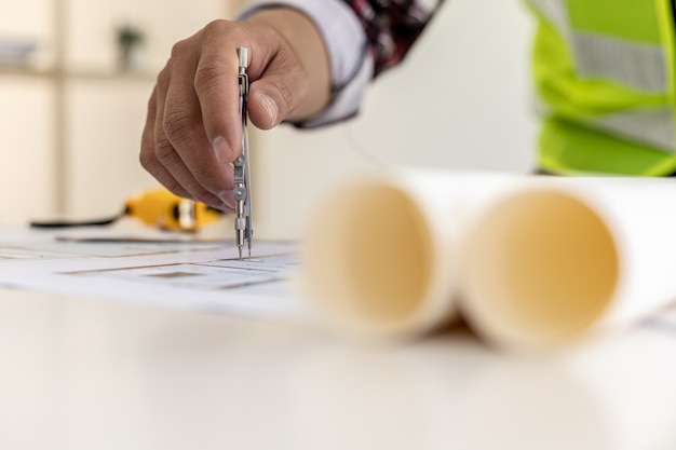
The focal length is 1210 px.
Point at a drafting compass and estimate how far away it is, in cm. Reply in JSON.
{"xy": [243, 167], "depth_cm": 75.4}
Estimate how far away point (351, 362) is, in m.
0.538
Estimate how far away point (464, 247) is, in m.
0.536
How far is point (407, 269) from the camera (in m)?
0.565
